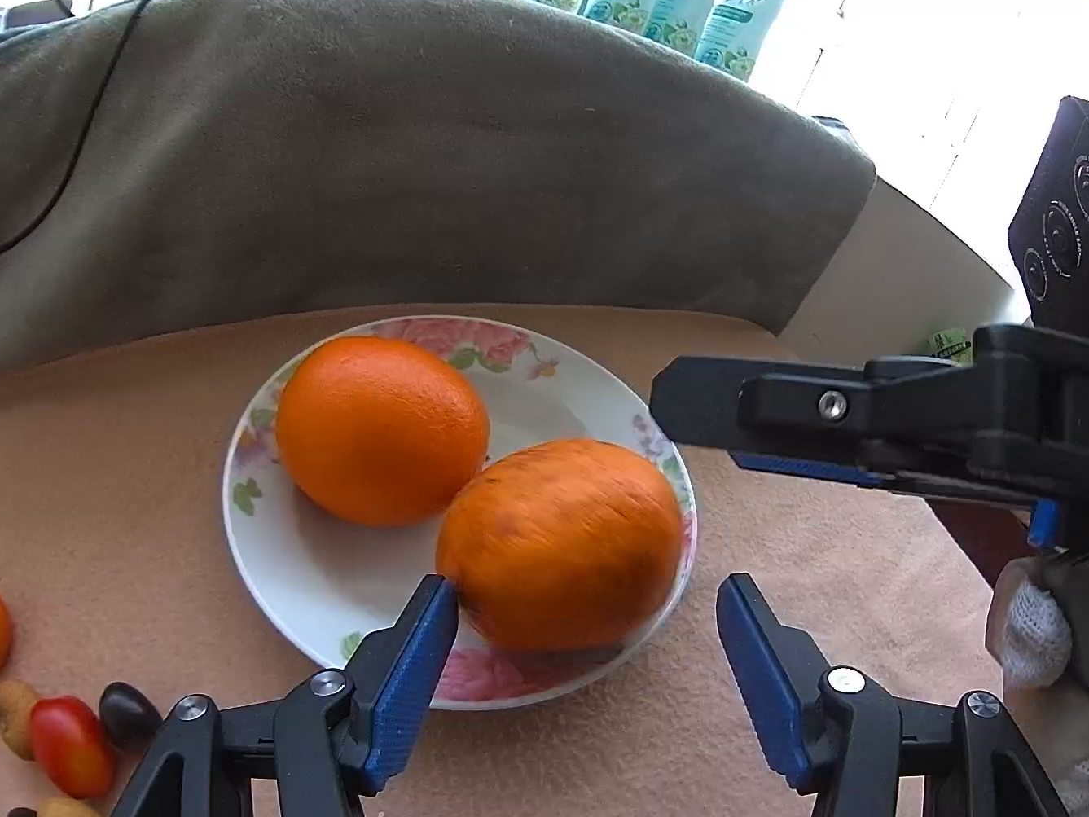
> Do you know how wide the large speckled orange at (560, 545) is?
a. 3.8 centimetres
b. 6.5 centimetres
b.
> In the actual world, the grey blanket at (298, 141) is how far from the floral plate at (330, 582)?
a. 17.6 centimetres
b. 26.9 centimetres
a.
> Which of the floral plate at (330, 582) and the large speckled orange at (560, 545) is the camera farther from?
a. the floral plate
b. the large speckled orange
a.
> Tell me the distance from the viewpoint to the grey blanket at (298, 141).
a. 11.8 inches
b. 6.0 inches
b.
